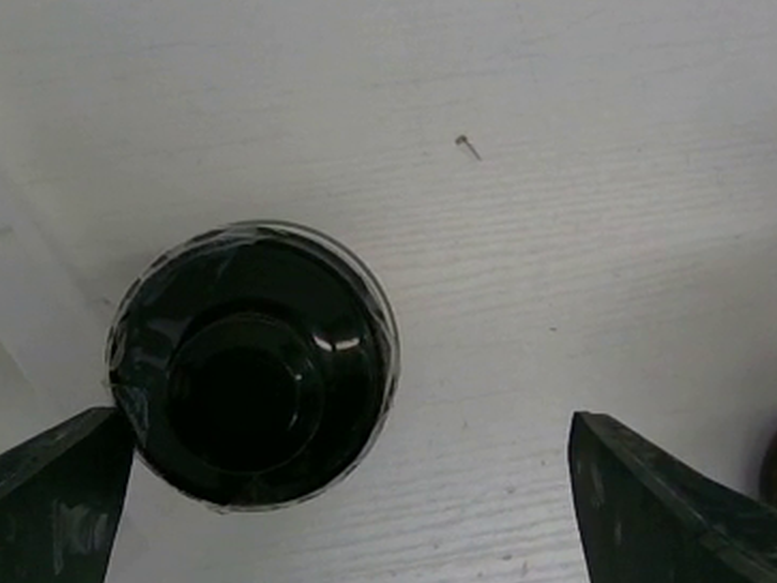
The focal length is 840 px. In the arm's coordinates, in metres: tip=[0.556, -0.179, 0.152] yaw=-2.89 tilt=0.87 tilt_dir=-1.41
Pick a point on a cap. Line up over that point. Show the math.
Cap: at (253, 365)
Going straight down, the gripper lands at: (343, 426)
Gap right in the image ≈ -0.017 m
Gap up in the image ≈ 0.012 m
Image right, in the arm's axes = (cos(yaw), sin(yaw)) = (cos(-2.89), sin(-2.89)) = (-0.969, -0.249)
Image up, in the arm's axes = (-sin(yaw), cos(yaw)) = (0.249, -0.969)
Move = gap right × image right + gap up × image up = -0.017 × (-0.969, -0.249) + 0.012 × (0.249, -0.969) = (0.019, -0.007) m
New position = tip + move = (0.556, -0.179) + (0.019, -0.007) = (0.575, -0.186) m
Distance to move = √(0.019² + (-0.007)²) = 0.02025 m
Lined up already (within 0.02 m)? 0.02025 ≥ 0.02, so no
